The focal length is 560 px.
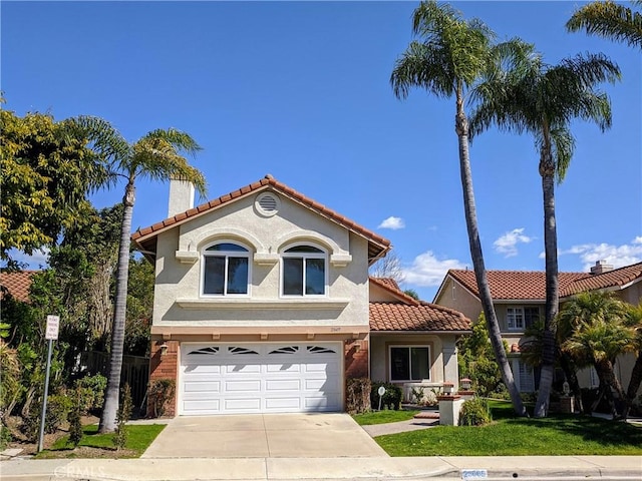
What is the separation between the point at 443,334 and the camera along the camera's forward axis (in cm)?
1955

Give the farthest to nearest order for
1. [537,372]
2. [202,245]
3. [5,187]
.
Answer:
[537,372] → [202,245] → [5,187]

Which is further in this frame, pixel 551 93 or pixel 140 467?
pixel 551 93

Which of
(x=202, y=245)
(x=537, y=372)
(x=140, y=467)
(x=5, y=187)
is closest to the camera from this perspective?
(x=140, y=467)

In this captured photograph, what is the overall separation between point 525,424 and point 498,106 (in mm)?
9665

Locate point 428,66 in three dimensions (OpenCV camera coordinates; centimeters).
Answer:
(339, -548, 1750)

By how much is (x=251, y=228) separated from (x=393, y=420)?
7.22m

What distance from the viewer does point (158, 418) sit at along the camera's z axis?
53.1 feet

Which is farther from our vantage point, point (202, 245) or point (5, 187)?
point (202, 245)

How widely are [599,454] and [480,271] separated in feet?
19.8

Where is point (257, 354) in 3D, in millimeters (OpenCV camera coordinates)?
(-1988, 3553, 17359)

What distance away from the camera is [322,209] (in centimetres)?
1808

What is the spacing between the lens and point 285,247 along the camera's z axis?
58.5 ft

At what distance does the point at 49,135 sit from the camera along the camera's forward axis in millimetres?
16234

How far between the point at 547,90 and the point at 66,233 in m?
16.2

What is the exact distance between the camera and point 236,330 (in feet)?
55.8

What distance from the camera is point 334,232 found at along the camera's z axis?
59.6ft

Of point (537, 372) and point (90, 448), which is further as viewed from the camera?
point (537, 372)

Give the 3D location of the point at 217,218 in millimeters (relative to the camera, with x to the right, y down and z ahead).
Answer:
(-3293, -684, 17641)

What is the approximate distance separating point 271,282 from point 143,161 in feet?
18.0

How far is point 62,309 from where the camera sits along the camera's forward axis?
16.1 metres

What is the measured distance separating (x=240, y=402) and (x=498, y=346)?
7.96 meters

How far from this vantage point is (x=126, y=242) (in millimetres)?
14305
